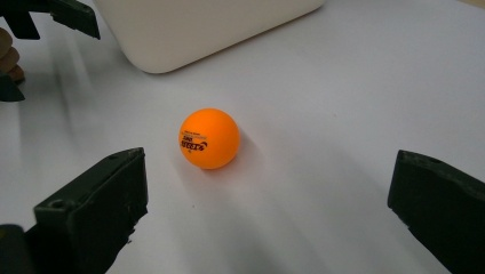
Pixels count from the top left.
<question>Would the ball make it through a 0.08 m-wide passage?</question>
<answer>yep</answer>
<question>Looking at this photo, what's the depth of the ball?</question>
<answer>Roughly 0.148 m from the viewpoint.</answer>
